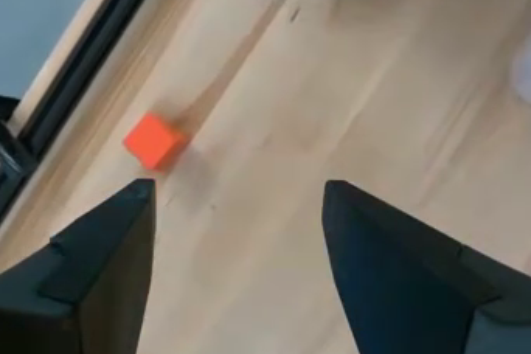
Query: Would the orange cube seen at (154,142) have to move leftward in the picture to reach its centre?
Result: no
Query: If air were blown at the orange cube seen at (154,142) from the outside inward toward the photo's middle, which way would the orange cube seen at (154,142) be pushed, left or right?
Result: right
